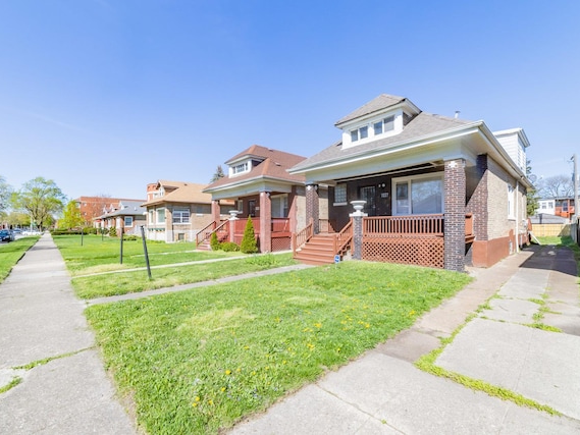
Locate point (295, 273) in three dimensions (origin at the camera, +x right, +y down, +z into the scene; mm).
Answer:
(155, 1736, 8469)

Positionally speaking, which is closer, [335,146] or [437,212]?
[437,212]

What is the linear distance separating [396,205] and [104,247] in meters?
20.7

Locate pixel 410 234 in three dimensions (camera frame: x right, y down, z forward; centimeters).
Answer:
(433, 62, 987)

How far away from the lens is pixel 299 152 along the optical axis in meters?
24.0

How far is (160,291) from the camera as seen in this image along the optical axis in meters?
6.58

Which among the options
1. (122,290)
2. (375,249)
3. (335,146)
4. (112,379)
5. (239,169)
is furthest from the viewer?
(239,169)

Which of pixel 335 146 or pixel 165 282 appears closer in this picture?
pixel 165 282

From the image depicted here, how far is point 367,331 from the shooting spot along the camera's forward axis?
380cm

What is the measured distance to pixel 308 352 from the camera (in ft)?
10.3

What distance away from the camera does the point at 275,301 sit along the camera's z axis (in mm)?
5378

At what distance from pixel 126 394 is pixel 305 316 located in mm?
2591

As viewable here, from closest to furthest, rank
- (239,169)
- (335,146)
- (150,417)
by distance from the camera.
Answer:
(150,417)
(335,146)
(239,169)

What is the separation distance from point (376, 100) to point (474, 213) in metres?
6.40

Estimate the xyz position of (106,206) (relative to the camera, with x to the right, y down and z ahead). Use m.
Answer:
(-47.90, -2.93, 71.27)

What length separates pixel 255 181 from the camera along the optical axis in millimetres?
15605

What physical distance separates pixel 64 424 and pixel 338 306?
3.89m

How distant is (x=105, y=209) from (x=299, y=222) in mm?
60592

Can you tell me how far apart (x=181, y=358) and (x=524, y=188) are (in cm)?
2236

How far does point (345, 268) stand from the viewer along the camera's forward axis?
358 inches

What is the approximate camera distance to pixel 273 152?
19904 millimetres

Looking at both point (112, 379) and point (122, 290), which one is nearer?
point (112, 379)

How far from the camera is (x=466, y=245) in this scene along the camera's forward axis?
984 centimetres
